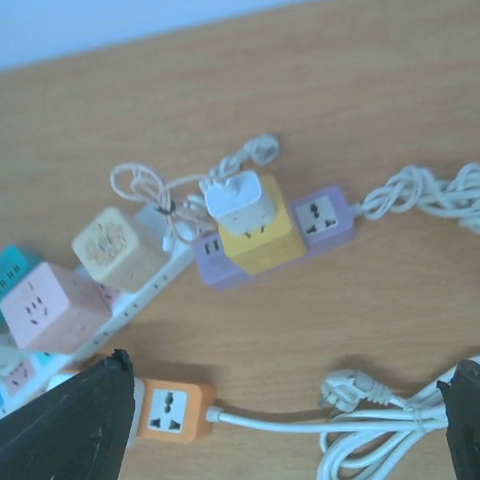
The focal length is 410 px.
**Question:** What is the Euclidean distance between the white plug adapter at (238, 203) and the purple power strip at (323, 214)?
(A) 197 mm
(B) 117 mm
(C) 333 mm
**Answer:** B

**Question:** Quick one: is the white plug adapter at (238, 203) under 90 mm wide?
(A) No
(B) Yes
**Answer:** B

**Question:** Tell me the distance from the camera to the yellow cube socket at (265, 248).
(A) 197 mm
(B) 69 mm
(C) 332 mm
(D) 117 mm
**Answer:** C

